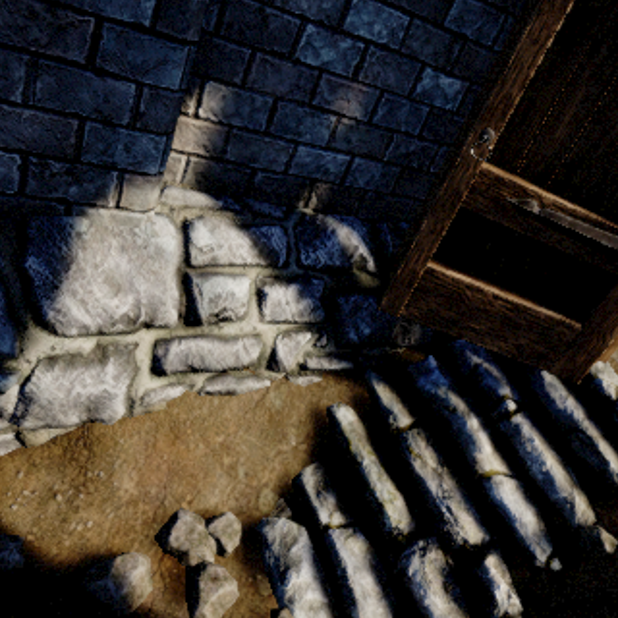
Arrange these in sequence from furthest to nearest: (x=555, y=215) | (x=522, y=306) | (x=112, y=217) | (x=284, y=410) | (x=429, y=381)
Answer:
(x=429, y=381)
(x=284, y=410)
(x=522, y=306)
(x=555, y=215)
(x=112, y=217)

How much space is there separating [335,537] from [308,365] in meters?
0.99

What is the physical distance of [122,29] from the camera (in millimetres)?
2414

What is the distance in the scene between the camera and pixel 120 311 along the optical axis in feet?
9.31

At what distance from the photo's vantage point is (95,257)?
2796mm

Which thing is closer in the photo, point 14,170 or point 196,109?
point 14,170

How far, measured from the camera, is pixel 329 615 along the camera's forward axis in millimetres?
2904

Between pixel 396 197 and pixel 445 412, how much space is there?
1357 millimetres

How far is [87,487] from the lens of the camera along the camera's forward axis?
9.62ft

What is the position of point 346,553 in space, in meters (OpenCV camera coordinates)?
(0.19, 1.25, 3.03)

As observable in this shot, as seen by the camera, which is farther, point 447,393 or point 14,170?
point 447,393

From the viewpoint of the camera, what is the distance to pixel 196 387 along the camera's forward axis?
326cm

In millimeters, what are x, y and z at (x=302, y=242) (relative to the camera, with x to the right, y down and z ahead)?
(-28, -358, 3519)

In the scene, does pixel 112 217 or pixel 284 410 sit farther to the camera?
pixel 284 410

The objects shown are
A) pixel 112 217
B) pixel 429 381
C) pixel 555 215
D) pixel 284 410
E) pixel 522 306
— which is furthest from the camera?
pixel 429 381

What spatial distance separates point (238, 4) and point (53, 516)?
7.85ft

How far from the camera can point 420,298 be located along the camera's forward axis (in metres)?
3.36

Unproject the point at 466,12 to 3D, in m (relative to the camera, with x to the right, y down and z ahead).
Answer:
(0.82, -1.51, 3.28)

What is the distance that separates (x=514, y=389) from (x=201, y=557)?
218cm

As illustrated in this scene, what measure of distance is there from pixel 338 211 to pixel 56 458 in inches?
80.2

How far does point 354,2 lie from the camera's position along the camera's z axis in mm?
3013

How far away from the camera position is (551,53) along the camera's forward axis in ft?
9.10

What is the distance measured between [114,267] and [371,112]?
1.59 m
